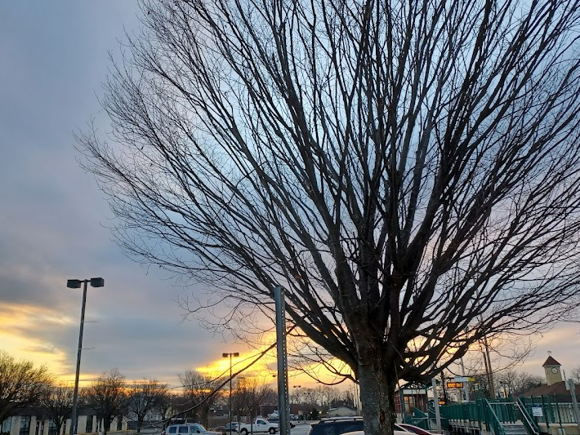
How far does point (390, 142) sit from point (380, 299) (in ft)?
4.24

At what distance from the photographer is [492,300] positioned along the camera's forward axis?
462 centimetres

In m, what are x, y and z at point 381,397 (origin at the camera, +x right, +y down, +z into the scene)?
(0.73, 1.44, 4.40)

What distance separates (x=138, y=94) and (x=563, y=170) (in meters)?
4.06

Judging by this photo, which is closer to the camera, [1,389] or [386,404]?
[386,404]

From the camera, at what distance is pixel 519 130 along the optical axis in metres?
4.26

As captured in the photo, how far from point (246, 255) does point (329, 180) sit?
3.56 feet

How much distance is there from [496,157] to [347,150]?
3.79 ft

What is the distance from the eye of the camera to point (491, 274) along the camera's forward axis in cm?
439

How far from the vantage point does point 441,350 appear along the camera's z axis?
15.4 ft

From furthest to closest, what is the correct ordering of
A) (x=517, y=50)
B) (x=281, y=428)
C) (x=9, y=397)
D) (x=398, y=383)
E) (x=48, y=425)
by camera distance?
(x=48, y=425) → (x=9, y=397) → (x=398, y=383) → (x=517, y=50) → (x=281, y=428)

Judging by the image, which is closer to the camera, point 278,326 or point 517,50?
point 278,326

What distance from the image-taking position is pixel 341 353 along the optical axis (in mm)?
4854

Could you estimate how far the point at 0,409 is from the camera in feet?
150

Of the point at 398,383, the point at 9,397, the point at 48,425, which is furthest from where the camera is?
the point at 48,425

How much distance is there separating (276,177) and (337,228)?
0.77 metres

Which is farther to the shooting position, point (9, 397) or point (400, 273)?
point (9, 397)

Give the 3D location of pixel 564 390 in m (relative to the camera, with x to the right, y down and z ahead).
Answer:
(30.46, 19.14, 62.02)

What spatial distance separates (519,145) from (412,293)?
4.93 feet

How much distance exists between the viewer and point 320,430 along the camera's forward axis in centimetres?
1396

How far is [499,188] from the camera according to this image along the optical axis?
4272 millimetres

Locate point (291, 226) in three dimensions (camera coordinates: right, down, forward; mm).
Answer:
(8, 77, 4831)

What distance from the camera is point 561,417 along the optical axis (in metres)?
18.0
